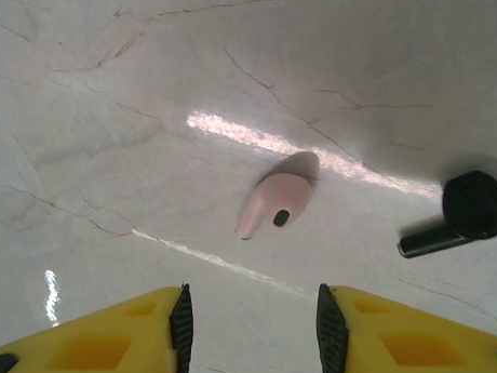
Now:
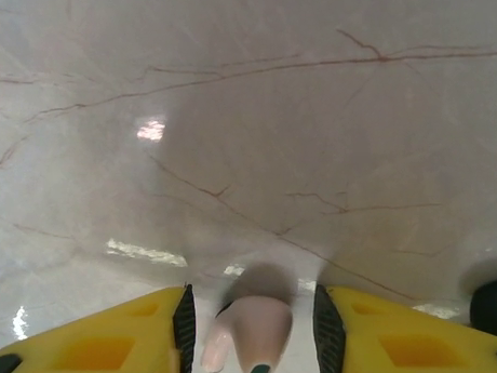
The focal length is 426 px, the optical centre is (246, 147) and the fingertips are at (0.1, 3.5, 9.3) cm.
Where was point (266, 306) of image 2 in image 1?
[292, 181]
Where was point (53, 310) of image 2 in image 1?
[129, 181]
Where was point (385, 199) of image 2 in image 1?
[388, 99]
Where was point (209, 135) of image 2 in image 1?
[270, 40]
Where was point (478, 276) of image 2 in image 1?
[451, 168]
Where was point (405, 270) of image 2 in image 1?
[399, 160]
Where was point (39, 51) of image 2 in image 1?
out of view
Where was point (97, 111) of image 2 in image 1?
[196, 16]
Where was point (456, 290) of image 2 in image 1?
[435, 179]
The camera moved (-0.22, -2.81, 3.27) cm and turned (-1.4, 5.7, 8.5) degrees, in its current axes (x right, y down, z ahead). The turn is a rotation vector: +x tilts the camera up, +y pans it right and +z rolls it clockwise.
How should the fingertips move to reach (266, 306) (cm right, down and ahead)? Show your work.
Same point in image 1: (292, 181)
Lens distortion: small
Corrected for the turn = (292, 181) rotated by (1.4, -5.7, -8.5) degrees = (253, 166)
Shift in y = 166 - 306 = -140 px
Pixels from centre = 166 - 147 = 19 px
Depth = (focal length · move down - pixels from centre · move ahead) / shift = (426 · (-2.81) - 19 · 3.27) / (-140) = (-1197.06 - 62.13) / (-140) = -1259.19 / (-140) = 9.0 cm
Right of the camera = (x - centre x) · depth / focal length = (266 - 246) · 9.0 / 426 = 0.4 cm
Down from the camera = (y - centre y) · depth / focal length = (306 - 147) · 9.0 / 426 = 3.4 cm
From the fingertips = (right, down, depth) - fingertips = (0.4, 3.4, 9.0) - (0.1, 3.5, 9.3) = (0.3, -0.1, -0.3) cm
Would closing now pinch that exact spot? yes
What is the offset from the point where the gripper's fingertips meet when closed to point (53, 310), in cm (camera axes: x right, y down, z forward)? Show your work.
Same point in image 1: (129, 181)
Lens distortion: small
Corrected for the turn = (129, 181) rotated by (1.4, -5.7, -8.5) degrees = (88, 192)
Shift in y = 192 - 310 = -118 px
Pixels from centre = 192 - 147 = 45 px
Depth = (focal length · move down - pixels from centre · move ahead) / shift = (426 · (-2.81) - 45 · 3.27) / (-118) = (-1197.06 - 147.15) / (-118) = -1344.21 / (-118) = 11.4 cm
Right of the camera = (x - centre x) · depth / focal length = (53 - 246) · 11.4 / 426 = -5.2 cm
Down from the camera = (y - centre y) · depth / focal length = (310 - 147) · 11.4 / 426 = 4.4 cm
From the fingertips = (right, down, depth) - fingertips = (-5.2, 4.4, 11.4) - (0.1, 3.5, 9.3) = (-5.3, 0.9, 2.1) cm
Would closing now pinch that exact spot? no
